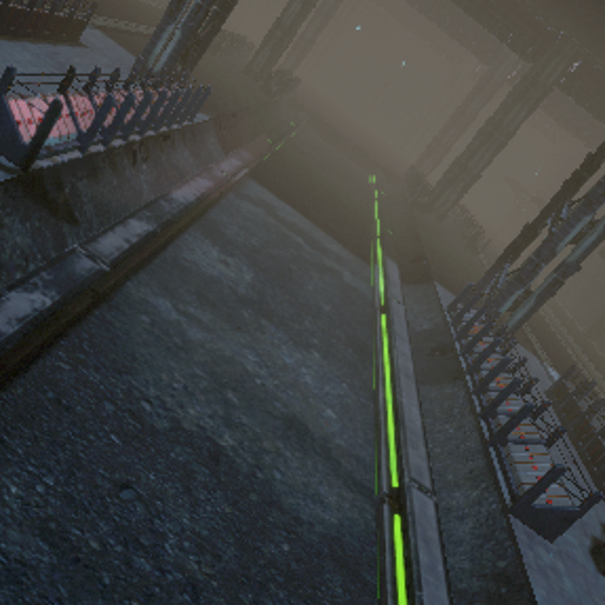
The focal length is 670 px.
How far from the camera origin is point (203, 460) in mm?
9519

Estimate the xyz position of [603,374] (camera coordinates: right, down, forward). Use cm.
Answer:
(1497, 360, 3400)

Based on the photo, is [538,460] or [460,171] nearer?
[538,460]

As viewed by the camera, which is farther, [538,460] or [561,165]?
[561,165]

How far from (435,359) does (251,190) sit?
9.11m

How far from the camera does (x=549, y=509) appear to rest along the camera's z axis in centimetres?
1191

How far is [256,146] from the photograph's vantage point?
26.7 m

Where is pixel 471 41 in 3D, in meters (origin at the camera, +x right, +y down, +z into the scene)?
(12.68, -19.73, 51.77)

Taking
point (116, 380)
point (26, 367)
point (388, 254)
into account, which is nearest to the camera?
point (26, 367)

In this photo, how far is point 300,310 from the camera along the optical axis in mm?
17019

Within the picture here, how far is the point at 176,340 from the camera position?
11.8 metres

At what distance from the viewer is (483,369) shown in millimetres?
17483

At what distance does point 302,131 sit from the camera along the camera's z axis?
148 feet

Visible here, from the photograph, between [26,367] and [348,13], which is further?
[348,13]

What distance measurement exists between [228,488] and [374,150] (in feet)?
157

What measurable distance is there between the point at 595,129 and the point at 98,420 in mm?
53114

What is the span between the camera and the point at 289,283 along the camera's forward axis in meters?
18.2

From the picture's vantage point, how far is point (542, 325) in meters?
34.2

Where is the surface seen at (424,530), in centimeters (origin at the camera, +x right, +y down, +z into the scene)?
(187, 351, 1037)

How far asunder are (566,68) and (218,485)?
36.4 meters

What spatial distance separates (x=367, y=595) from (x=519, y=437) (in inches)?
246

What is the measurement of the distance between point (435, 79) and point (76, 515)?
74724 mm

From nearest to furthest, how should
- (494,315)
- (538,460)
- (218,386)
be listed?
(218,386), (538,460), (494,315)
